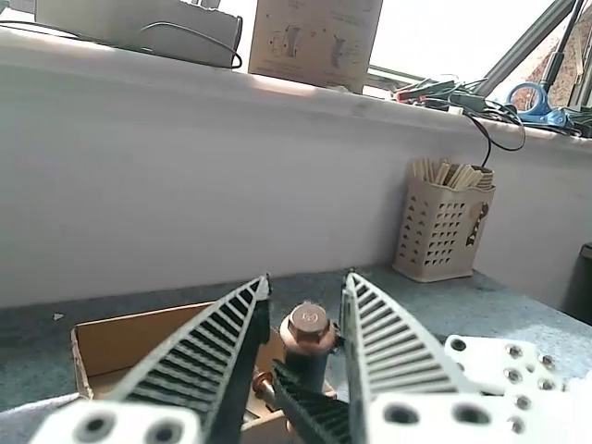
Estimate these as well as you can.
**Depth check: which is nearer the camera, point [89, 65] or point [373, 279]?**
point [89, 65]

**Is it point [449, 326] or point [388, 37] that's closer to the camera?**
point [449, 326]

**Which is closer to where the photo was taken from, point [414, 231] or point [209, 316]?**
point [209, 316]

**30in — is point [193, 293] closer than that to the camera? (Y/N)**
Y.

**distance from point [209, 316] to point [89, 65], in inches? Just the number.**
14

